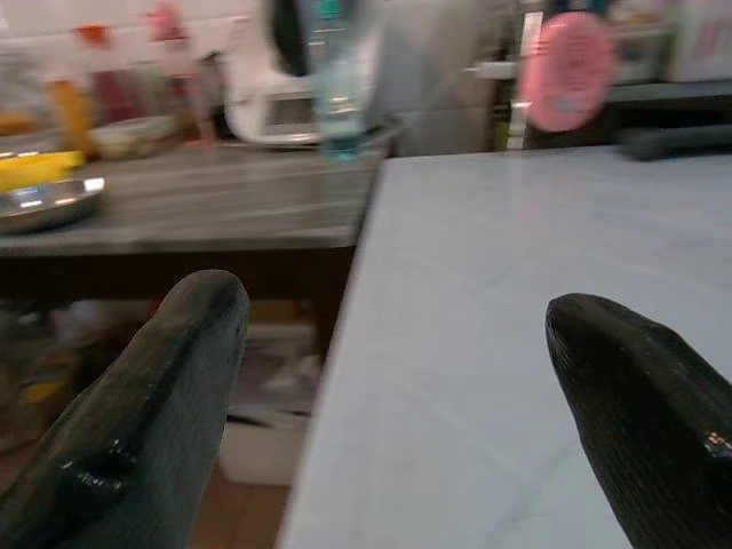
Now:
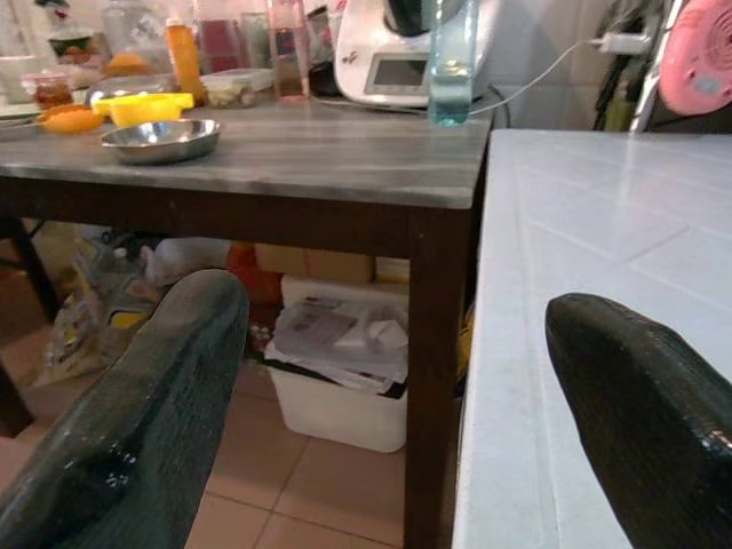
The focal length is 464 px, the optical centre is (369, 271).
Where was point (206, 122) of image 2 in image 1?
[87, 182]
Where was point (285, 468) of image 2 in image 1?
[228, 522]
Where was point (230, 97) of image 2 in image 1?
[125, 149]
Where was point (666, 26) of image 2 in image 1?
[520, 55]
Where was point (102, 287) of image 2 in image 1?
[12, 358]
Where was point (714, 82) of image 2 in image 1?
[569, 102]
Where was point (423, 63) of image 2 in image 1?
[312, 102]
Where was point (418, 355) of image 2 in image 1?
hidden
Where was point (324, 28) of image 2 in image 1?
[217, 72]
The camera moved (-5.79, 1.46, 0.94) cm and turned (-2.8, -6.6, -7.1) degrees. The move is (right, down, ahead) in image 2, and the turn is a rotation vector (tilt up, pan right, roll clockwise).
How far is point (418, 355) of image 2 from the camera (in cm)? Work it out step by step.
In image 1: hidden, so can't triangulate
Depth by eye: about 59.5 cm
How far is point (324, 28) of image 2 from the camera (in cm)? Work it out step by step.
In image 1: (217, 72)
Lens distortion: small
With the camera's turn undone = (217, 72) rotated by (2.8, 6.6, 7.1) degrees = (298, 36)
Parallax in x = 298 - 324 = -26 px
Pixels from centre = 298 - 369 = -71 px
Depth = (focal length * move right - pixels from centre * move ahead) / parallax = (464 * (-5.79) - (-71) * 0.94) / (-26) = (-2686.56 - (-66.74)) / (-26) = -2619.82 / (-26) = 100.8 cm
